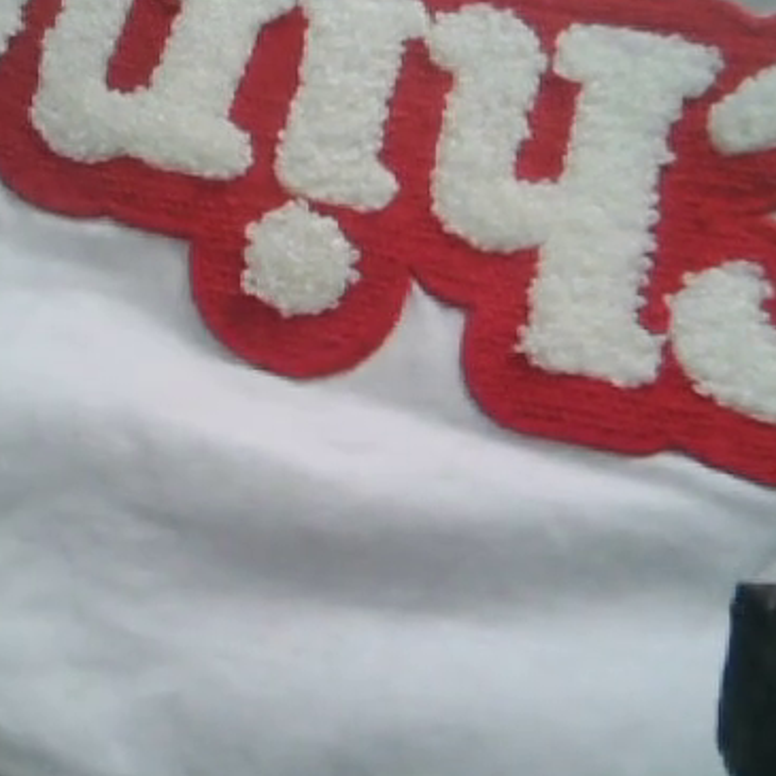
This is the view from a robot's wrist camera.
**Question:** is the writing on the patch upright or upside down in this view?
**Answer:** upside down

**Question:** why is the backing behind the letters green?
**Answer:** the backing behind the letters is actually red, not green.

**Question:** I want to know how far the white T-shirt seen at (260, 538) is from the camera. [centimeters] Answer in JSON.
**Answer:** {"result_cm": 16.7}

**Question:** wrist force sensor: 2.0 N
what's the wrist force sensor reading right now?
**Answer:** 2.0 N

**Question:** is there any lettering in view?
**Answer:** yes, there is

